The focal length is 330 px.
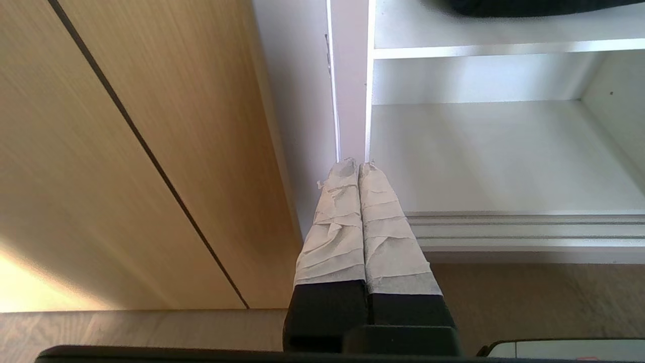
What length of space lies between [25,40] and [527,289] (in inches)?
38.71

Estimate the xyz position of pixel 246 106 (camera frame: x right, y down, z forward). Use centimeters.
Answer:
(-8.0, -8.3, 34.1)

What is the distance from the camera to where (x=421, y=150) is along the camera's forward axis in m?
1.012

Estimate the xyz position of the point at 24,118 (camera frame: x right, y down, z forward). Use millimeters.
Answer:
(-321, -72, 349)

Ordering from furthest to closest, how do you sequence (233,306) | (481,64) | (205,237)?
(481,64) → (233,306) → (205,237)

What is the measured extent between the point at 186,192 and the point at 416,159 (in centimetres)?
72.9

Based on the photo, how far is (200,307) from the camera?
723mm

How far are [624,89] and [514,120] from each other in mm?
276

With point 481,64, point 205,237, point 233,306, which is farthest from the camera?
point 481,64

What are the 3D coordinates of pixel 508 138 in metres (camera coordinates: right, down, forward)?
(0.577, -0.147, 1.019)

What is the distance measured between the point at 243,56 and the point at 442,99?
0.986 m

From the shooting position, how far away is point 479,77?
1.070 m

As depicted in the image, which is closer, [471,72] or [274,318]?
[274,318]

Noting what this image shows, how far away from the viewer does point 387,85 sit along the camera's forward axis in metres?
1.107

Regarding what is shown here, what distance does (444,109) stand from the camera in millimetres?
1133

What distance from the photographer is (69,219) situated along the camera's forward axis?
1.586 feet

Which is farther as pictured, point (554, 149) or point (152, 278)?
point (554, 149)

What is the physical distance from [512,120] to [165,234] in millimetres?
1075

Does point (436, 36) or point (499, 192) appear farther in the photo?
point (499, 192)

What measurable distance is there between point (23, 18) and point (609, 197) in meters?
1.169

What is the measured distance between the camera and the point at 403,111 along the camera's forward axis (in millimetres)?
1142

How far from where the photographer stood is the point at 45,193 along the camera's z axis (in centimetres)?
43.9

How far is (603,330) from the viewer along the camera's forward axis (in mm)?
709
